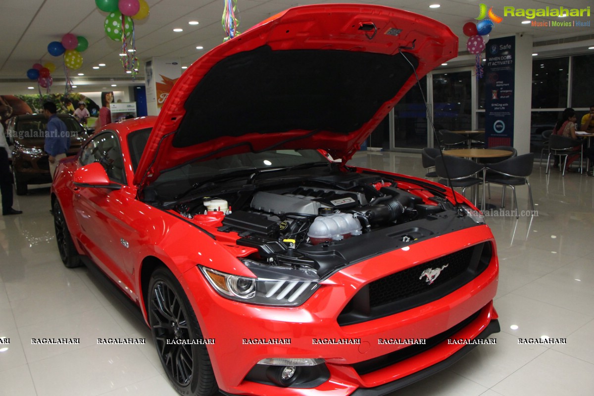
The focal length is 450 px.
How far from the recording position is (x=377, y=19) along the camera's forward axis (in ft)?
6.50

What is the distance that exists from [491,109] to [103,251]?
9.27m

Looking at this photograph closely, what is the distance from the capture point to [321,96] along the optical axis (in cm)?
273

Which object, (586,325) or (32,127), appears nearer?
(586,325)

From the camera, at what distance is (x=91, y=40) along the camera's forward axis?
362 inches

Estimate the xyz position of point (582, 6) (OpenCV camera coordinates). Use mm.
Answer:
(4398, -2956, 6996)

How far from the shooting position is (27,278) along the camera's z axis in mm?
3846

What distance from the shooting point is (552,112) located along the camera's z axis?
435 inches

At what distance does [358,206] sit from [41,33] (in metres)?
8.14

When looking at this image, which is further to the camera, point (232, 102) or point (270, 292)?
point (232, 102)

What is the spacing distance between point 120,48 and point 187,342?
990cm

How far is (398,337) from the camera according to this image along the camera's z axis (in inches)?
67.6

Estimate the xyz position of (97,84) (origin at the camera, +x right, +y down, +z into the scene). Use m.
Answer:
(-8.52, -4.84, 19.36)

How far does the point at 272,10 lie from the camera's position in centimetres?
704

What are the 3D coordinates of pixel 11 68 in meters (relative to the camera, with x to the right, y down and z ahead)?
(-8.65, -3.92, 13.73)

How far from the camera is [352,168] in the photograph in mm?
3453

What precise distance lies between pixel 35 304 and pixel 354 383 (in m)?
2.67

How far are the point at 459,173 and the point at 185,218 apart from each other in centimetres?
409

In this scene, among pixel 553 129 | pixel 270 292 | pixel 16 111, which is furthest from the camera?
pixel 16 111

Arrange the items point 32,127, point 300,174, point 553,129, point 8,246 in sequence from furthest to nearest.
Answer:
point 553,129
point 32,127
point 8,246
point 300,174

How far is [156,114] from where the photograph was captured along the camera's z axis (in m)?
11.3

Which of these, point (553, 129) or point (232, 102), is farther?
point (553, 129)

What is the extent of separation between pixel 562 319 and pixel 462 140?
839 centimetres
